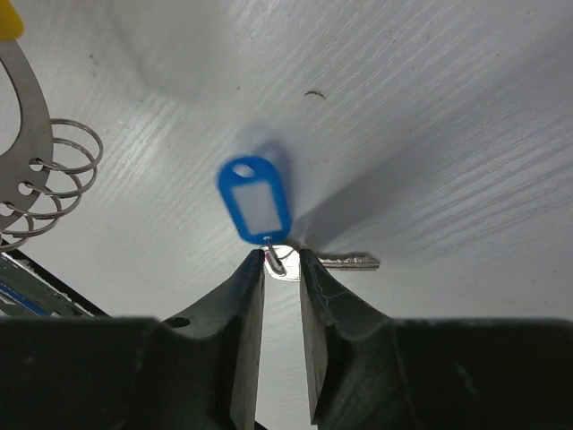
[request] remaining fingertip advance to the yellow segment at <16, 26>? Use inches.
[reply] about 0.9 in
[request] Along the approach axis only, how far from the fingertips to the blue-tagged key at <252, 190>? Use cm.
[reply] about 1.2 cm
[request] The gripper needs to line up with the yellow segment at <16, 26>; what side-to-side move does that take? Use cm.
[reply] 7.4 cm left
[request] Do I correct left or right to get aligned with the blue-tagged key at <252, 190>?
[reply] left
